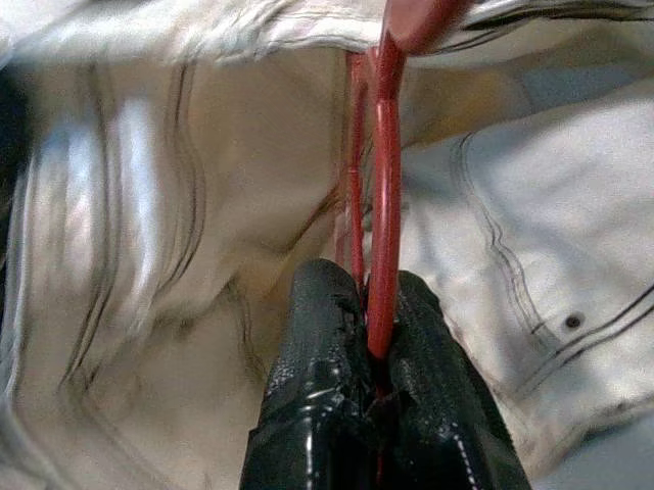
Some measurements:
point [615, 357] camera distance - 14.7 cm
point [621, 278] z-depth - 16.1 cm
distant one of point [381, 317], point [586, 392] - point [586, 392]
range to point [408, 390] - 6.0 cm
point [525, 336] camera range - 17.7 cm
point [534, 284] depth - 18.6 cm
